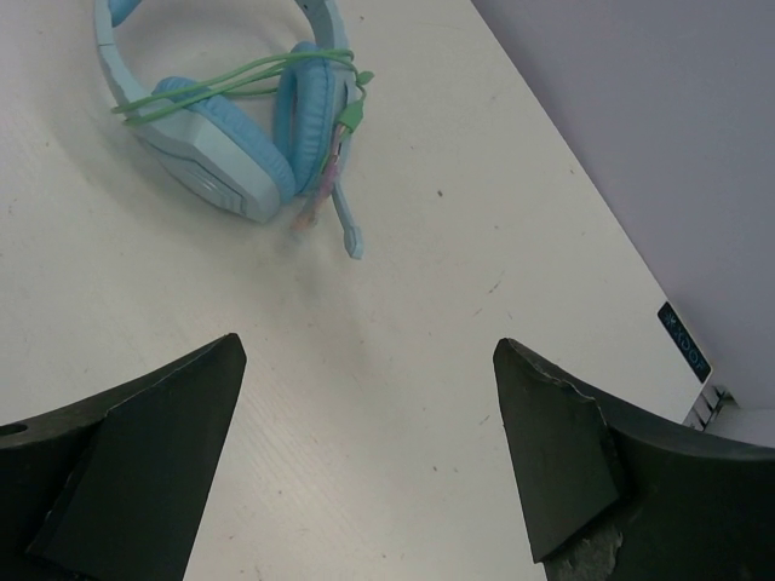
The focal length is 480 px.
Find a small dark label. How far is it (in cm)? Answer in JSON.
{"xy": [684, 344], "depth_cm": 59.8}
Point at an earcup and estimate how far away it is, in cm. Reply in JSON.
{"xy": [305, 91], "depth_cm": 34.8}
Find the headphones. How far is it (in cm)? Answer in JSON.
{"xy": [202, 138], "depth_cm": 30.5}
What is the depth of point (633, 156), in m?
0.550
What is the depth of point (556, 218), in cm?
55.1
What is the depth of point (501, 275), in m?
0.496
